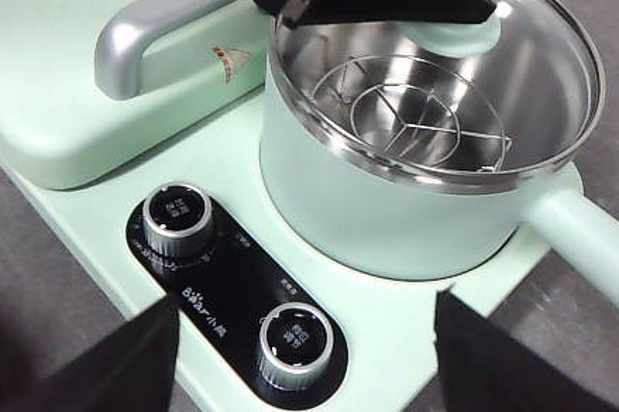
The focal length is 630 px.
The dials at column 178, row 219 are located 20 centimetres from the end effector's fingertips.
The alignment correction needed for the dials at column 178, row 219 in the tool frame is 6 centimetres left and 7 centimetres down.
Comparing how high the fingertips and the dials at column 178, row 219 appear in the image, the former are lower.
